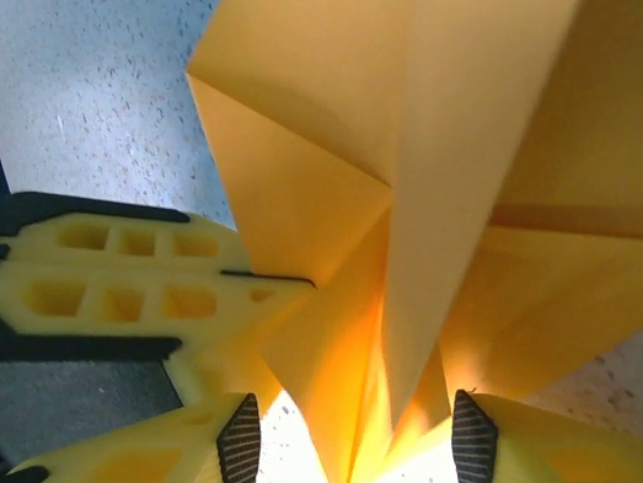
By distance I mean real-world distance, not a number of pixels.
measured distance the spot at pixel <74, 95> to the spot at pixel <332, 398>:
25 cm
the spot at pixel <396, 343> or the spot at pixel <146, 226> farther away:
the spot at pixel <146, 226>
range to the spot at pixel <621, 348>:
7 cm
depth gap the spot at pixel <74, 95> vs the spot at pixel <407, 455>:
17 cm
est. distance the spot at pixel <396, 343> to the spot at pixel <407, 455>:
3 cm
